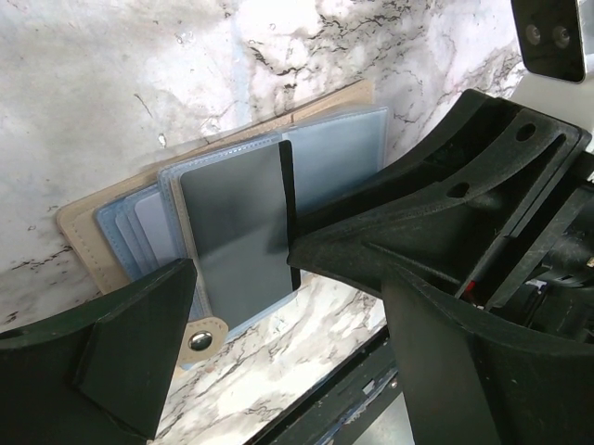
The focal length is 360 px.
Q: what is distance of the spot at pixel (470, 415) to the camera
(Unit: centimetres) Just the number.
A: 7.2
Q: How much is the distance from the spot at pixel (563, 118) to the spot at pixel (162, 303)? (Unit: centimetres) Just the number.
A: 18.0
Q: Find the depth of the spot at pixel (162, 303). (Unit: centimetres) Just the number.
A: 11.7
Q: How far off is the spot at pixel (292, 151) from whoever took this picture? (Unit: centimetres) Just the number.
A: 16.4
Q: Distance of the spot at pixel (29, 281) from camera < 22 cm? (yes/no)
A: yes
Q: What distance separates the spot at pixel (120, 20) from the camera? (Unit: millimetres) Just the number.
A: 112
